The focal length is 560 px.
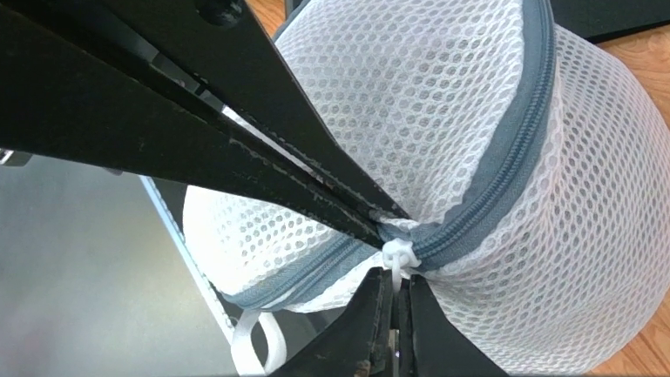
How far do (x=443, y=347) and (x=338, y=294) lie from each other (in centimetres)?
7.2

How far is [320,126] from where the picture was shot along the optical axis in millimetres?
119

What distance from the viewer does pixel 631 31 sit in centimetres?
26.1

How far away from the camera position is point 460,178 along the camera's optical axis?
13.7 cm

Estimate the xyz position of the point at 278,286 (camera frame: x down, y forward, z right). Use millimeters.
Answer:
(28, 164, -16)

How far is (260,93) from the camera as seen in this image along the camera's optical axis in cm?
10.8

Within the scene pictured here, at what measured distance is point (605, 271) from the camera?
0.527ft

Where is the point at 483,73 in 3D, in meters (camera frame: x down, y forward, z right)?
(-0.030, 0.145, 0.039)

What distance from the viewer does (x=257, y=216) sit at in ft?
0.544

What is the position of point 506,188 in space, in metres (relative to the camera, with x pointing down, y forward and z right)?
(0.000, 0.132, 0.042)

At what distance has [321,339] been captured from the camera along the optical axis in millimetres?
96

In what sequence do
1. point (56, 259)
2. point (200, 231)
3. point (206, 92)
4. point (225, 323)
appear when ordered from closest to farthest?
point (206, 92) → point (200, 231) → point (225, 323) → point (56, 259)

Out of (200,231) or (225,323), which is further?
(225,323)

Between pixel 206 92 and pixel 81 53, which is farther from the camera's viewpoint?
pixel 206 92

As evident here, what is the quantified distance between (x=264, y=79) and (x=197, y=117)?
0.014 meters

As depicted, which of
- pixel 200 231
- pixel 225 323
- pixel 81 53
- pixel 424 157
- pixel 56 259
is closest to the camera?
pixel 81 53

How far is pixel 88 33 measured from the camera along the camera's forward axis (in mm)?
87

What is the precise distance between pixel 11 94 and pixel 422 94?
9.9cm

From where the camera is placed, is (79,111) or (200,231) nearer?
(79,111)

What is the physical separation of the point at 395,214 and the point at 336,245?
0.019m

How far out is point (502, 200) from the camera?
0.133m

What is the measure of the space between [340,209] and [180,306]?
1.095 feet

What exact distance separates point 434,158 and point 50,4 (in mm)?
92
